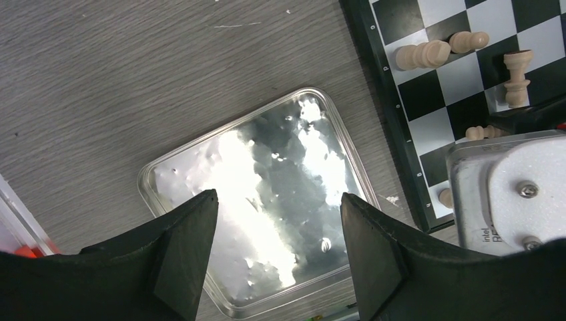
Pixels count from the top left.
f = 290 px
| est. distance pixel 175,101 to pixel 350,59 (cm) | 15.0 |
| range pixel 73,140 to pixel 133,91 (cm) | 7.2 |
| pixel 490,171 camera depth (cm) | 9.5 |
| depth reading for pixel 175,101 (cm) | 24.4 |
